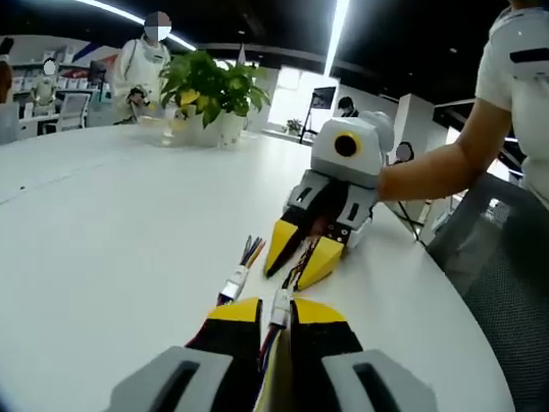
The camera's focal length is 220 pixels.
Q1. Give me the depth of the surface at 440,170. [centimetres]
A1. ~26.4 centimetres.

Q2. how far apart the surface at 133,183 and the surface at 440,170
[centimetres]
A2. ~46.9 centimetres.

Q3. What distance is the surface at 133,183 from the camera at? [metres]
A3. ~0.264 metres.

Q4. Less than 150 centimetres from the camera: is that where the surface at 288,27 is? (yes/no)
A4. No.

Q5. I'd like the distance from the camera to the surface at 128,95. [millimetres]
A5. ~941 millimetres.

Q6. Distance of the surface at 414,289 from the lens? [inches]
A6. ~7.0 inches.

